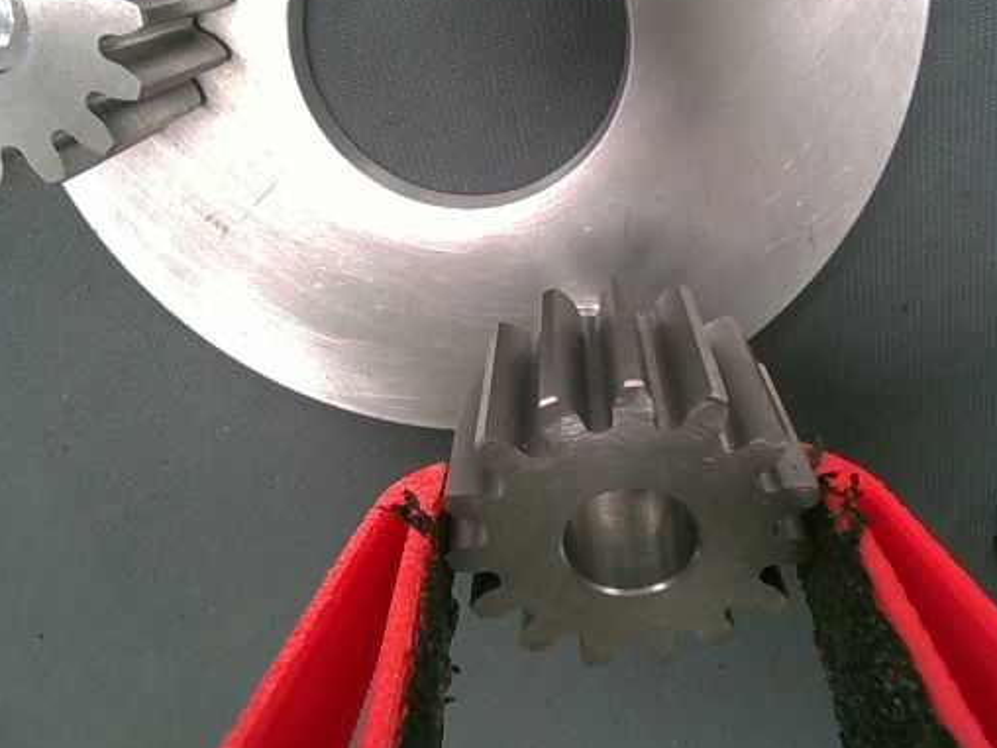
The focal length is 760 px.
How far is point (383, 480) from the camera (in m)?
0.154
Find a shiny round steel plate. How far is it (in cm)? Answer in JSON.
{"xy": [356, 285], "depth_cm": 12.8}
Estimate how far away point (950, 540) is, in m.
0.163
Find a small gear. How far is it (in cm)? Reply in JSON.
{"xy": [613, 519], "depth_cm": 9.0}
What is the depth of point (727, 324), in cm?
9.7
